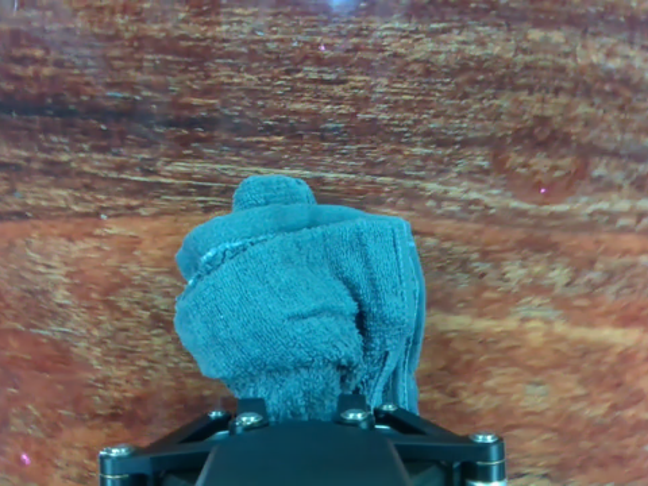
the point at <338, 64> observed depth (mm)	318
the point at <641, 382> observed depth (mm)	299
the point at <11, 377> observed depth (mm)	292
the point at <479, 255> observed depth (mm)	306
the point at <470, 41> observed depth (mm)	322
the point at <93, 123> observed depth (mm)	310
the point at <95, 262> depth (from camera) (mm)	301
